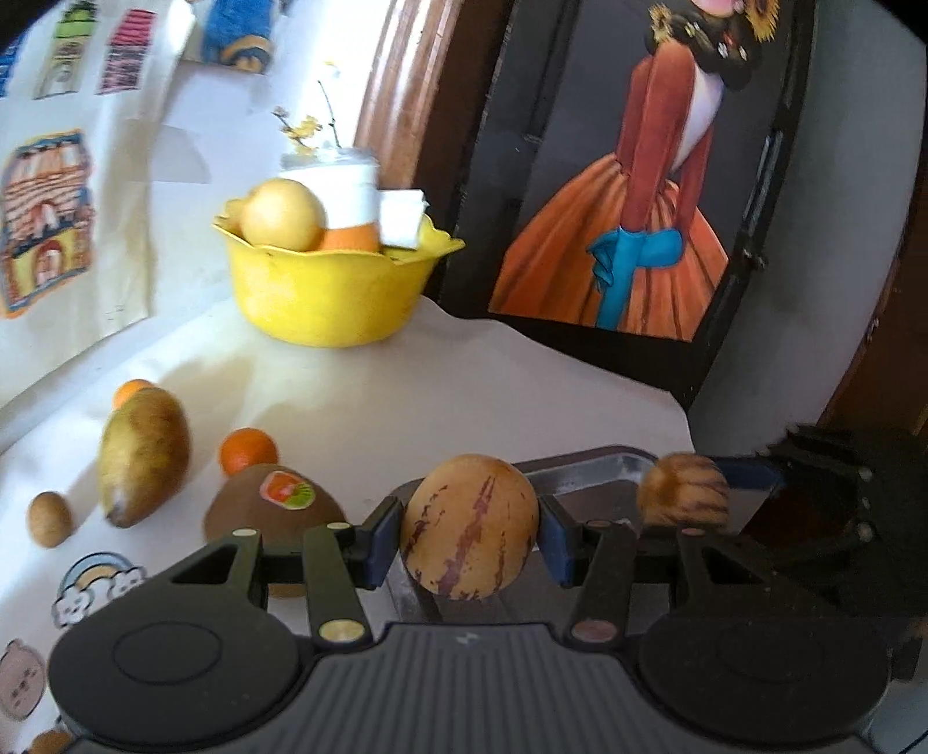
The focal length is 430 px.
Operator: A lid slides in horizontally and hides the framed painting only after hiding the pale striped melon. From which side of the image does it enter: right or left?
Robot: left
Operator: If the robot clears objects from left to right in the image, which does it pick first, the brown pear or the pale striped melon?
Robot: the brown pear
Operator: From the camera's own point of view, is the brown pear toward its right or left?
Robot: left
Operator: Suppose the image is a map with north at the bottom. Is the framed painting north of the pale striped melon?
Robot: no
Operator: To push the framed painting aside, should the gripper travel along the left or right part of the frame?
Robot: right
